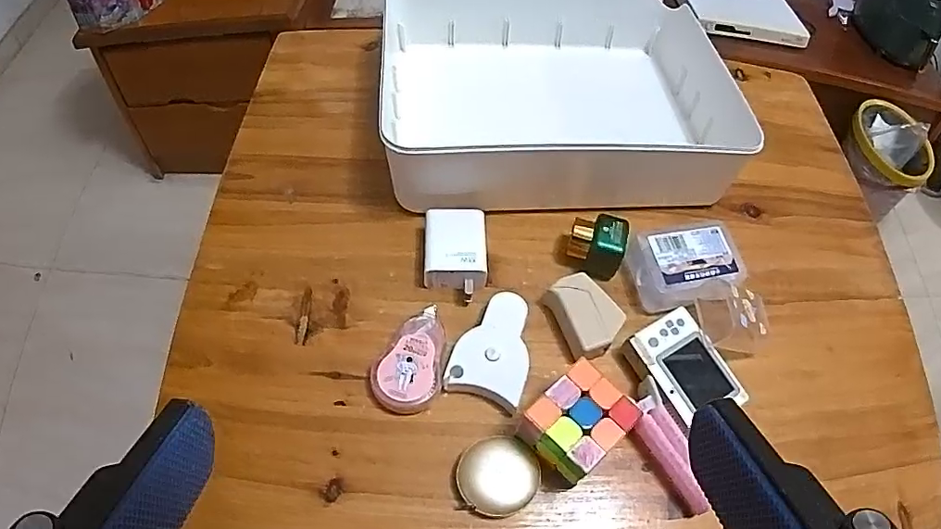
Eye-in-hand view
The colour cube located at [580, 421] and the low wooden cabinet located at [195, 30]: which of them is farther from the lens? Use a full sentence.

From the camera's viewpoint, the farther of the colour cube located at [580, 421] and the low wooden cabinet located at [195, 30] is the low wooden cabinet.

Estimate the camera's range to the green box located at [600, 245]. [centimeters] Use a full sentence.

Along the camera's viewing axis, the green box located at [600, 245] is 40.5 cm out.

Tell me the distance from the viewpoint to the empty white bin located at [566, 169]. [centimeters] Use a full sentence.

From the viewpoint of this photo, the empty white bin located at [566, 169] is 41.4 cm away.

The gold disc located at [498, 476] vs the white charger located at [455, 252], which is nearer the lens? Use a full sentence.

Of the gold disc located at [498, 476] and the white charger located at [455, 252], the camera is closer to the gold disc.

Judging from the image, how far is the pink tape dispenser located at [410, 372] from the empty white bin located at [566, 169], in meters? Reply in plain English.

Straight-line distance, the pink tape dispenser located at [410, 372] to the empty white bin located at [566, 169]: 0.186 m.

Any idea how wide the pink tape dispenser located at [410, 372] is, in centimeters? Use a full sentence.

Edge to edge, the pink tape dispenser located at [410, 372] spans 4.1 cm.

